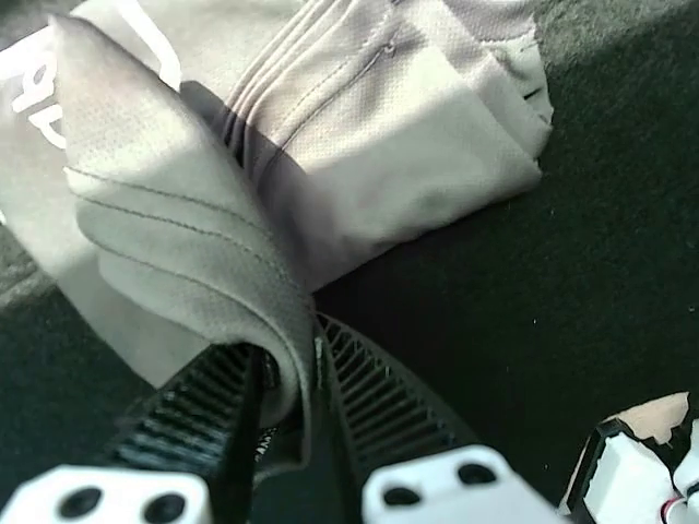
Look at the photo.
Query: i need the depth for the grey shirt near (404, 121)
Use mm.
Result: Roughly 195 mm.
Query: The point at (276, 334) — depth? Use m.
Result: Roughly 0.136 m.
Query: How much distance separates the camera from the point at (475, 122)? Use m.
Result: 0.197 m.
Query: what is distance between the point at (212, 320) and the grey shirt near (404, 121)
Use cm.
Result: Close to 11.0 cm.
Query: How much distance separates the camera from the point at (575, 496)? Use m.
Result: The camera is 0.243 m from the point at (575, 496).
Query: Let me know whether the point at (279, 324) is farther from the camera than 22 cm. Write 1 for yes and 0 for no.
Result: 0
